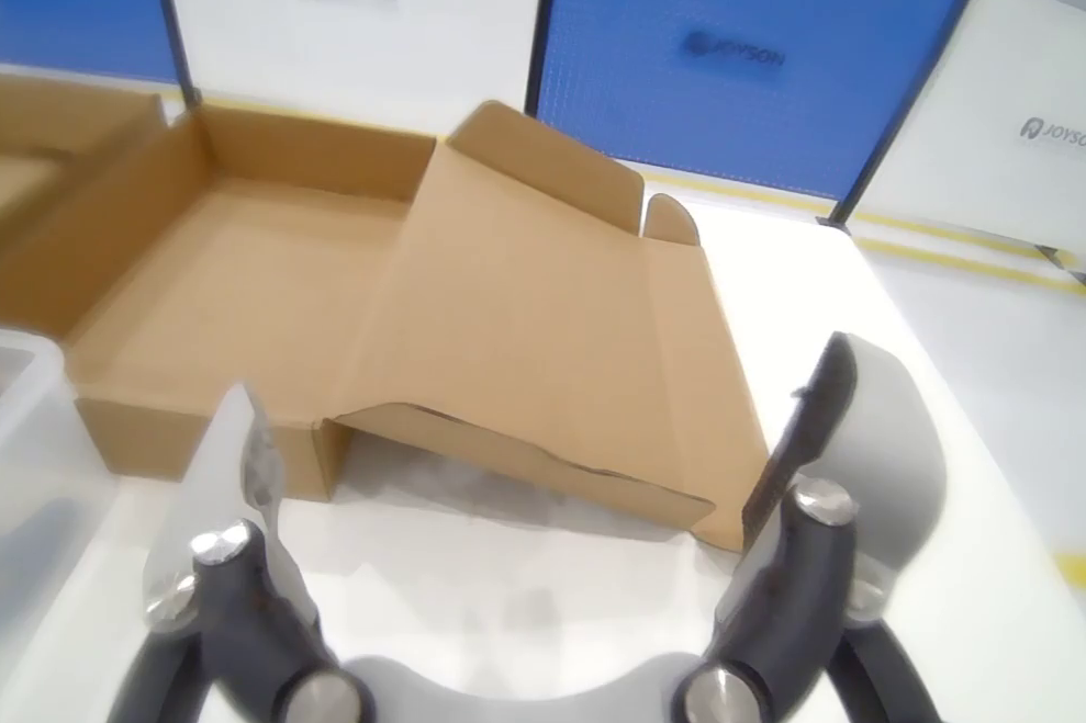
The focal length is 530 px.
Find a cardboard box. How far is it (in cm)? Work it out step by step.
Location: (474, 294)
Endpoints: (8, 252), (730, 340)
Size in the image = √((730 - 8)² + (340 - 252)²) = 727 px
Physical size ≈ 48.9 cm
Depth = focal length × physical size / size in the image = 530 × 48.9 / 727 = 35.6 cm
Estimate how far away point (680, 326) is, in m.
0.427
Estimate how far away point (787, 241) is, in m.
0.562
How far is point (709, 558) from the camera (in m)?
0.293
